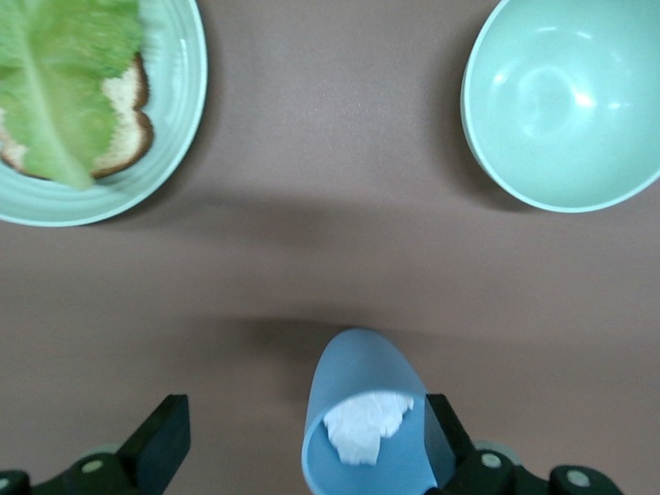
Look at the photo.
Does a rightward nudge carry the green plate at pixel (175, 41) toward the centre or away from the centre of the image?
toward the centre
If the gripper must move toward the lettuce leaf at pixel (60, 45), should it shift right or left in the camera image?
left
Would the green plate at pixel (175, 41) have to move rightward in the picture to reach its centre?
yes
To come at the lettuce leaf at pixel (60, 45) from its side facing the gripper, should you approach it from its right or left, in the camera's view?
right
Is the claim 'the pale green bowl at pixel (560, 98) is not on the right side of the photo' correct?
no
